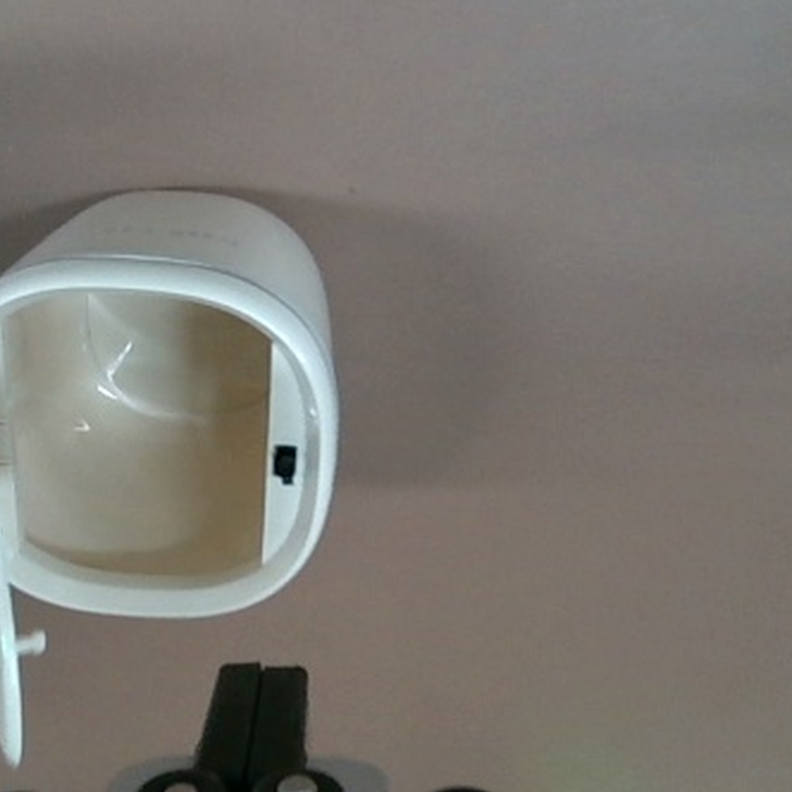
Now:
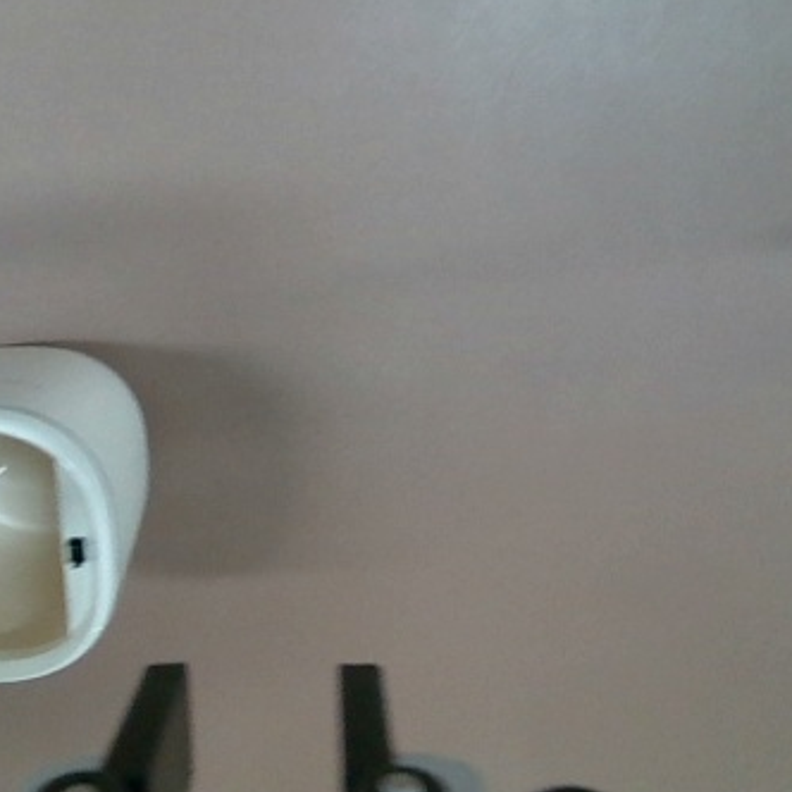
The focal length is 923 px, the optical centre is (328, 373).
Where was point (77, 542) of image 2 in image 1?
[288, 451]
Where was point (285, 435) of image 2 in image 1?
[489, 322]
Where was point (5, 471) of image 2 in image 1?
[138, 343]
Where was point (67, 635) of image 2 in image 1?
[261, 564]
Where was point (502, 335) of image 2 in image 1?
[778, 215]
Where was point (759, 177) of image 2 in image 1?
out of view
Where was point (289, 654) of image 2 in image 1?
[455, 578]
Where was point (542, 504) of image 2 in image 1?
[784, 426]
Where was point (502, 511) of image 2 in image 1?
[734, 431]
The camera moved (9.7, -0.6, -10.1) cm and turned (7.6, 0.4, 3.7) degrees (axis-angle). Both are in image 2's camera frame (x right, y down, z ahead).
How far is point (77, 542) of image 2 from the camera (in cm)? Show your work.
In image 1: (288, 451)
Lens distortion: small
Without the rotation = (288, 451) rotated by (-7.6, -0.4, -3.7) degrees = (290, 579)
Parallax in x = 290 - 77 = 213 px
Pixels from centre = 290 - 328 = -38 px
Depth = (focal length * move right - pixels from centre * move ahead) / parallax = (923 * 9.7 - (-38) * (-10.1)) / 213 = (8953.1 - 383.8) / 213 = 8569.3 / 213 = 40.2 cm
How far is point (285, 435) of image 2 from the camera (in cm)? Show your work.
In image 1: (489, 322)
Lens distortion: small
Without the rotation = (489, 322) rotated by (-7.6, -0.4, -3.7) degrees = (483, 434)
Parallax in x = 483 - 285 = 198 px
Pixels from centre = 483 - 328 = 155 px
Depth = (focal length * move right - pixels from centre * move ahead) / parallax = (923 * 9.7 - 155 * (-10.1)) / 198 = (8953.1 - (-1565.5)) / 198 = 10518.6 / 198 = 53.1 cm
